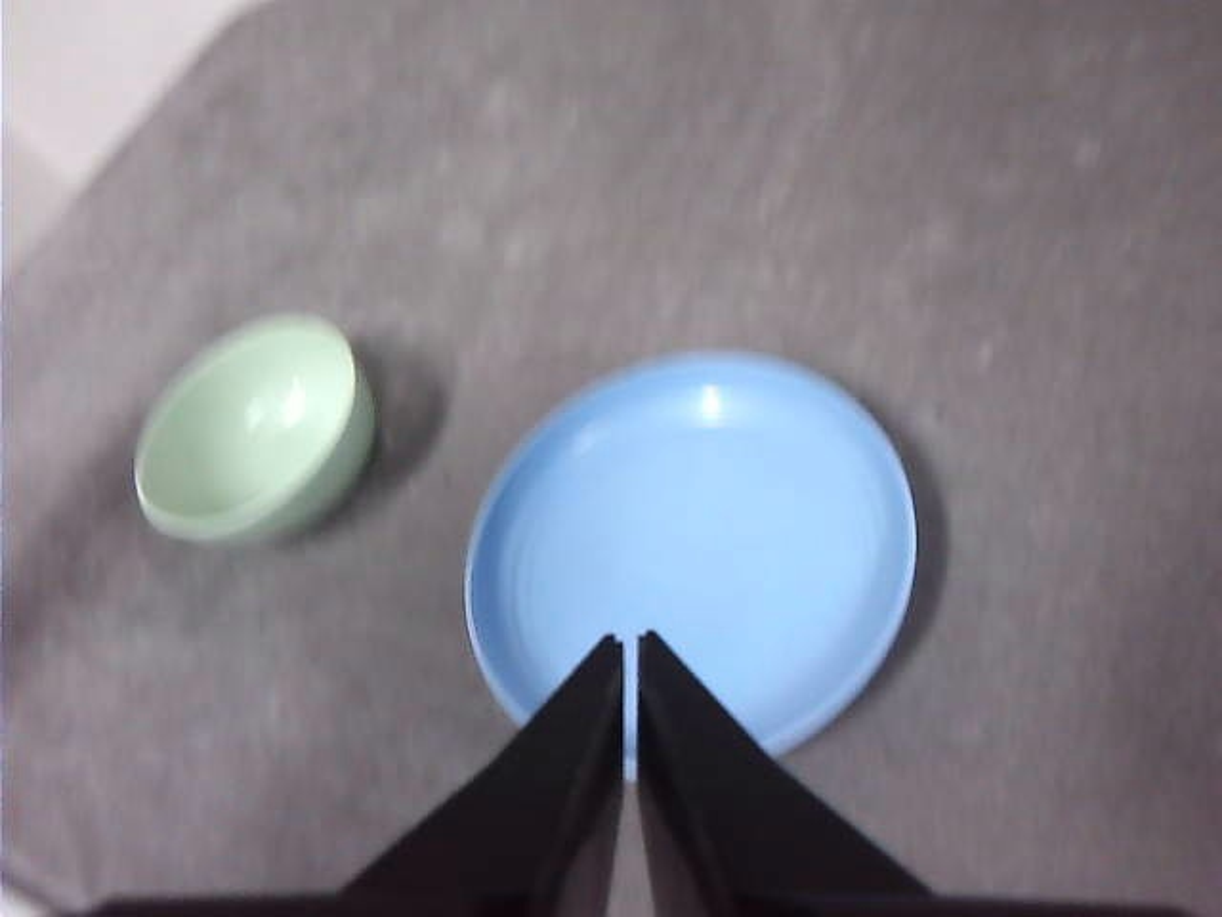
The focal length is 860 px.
What's the bowl near <256, 440>'s width? I need it in cm.
Answer: 13.7
Estimate how far the plate near <715, 501> lies from the bowl near <256, 440> in the physical scene. I need it in cm.
Answer: 29.5
The plate near <715, 501> and the bowl near <256, 440>: which one is nearer to the camera?
Answer: plate
